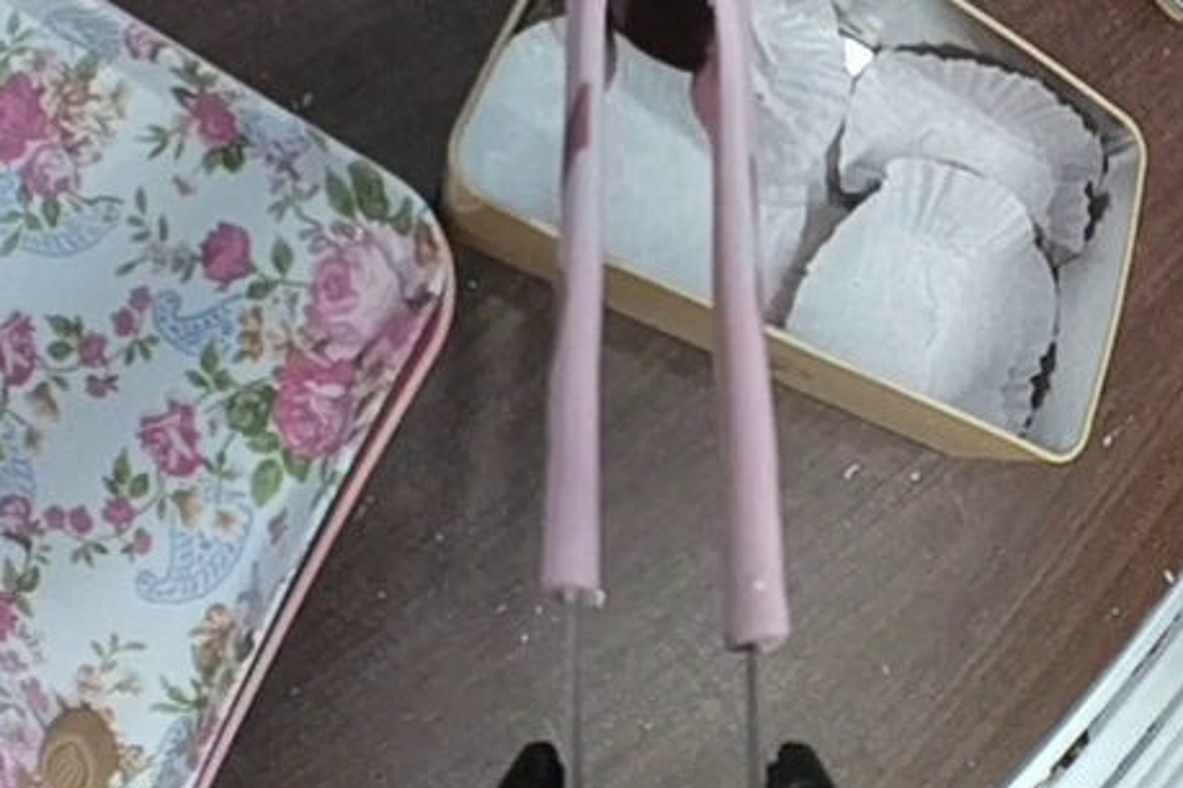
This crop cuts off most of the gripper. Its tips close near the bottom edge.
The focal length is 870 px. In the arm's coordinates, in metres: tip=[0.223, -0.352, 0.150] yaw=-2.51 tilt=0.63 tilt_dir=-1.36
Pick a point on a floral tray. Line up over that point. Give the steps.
Floral tray: at (127, 320)
Going straight down, the gripper lands at: (513, 597)
Offset right in the image ≈ -0.107 m
Offset up in the image ≈ 0.069 m
Image right, in the arm's axes = (cos(yaw), sin(yaw)) = (cos(-2.51), sin(-2.51)) = (-0.807, -0.590)
Image up, in the arm's axes = (-sin(yaw), cos(yaw)) = (0.590, -0.807)
Move = offset right × image right + offset up × image up = -0.107 × (-0.807, -0.590) + 0.069 × (0.590, -0.807) = (0.127, 0.007) m
New position = tip + move = (0.223, -0.352) + (0.127, 0.007) = (0.350, -0.345) m
Length of the move = √(0.127² + 0.007²) = 0.127 m
Lined up already (within 0.02 m)? 0.127 ≥ 0.02, so no
